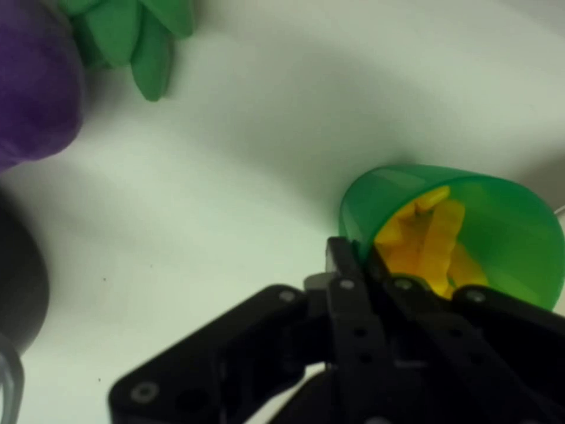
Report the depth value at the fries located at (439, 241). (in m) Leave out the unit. 0.202
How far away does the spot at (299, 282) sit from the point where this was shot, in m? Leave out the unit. 0.239
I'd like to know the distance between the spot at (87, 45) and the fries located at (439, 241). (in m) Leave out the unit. 0.174
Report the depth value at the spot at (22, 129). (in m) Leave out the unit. 0.153
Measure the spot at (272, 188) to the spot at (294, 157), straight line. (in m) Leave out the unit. 0.019
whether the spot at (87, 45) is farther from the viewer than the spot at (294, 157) no
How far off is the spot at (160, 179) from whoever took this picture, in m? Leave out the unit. 0.213
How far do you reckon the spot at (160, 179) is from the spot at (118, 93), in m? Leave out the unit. 0.045
